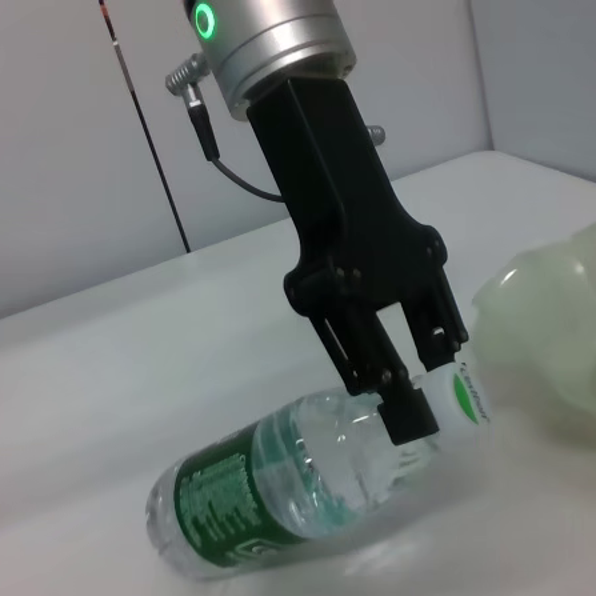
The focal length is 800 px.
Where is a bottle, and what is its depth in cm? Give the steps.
Pixel: (280, 486)
Edges: (286, 407), (347, 525)
Span in the image = sqrt((347 - 286)**2 + (525 - 407)**2) = 133 px
Actual span ~ 5.7 cm
Depth = focal length * actual span / span in the image = 800 * 5.7 / 133 = 34.3 cm
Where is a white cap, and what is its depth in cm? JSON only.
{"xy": [455, 394], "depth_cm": 33.3}
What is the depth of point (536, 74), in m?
0.791
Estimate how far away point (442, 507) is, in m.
0.417
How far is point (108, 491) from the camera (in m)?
0.507
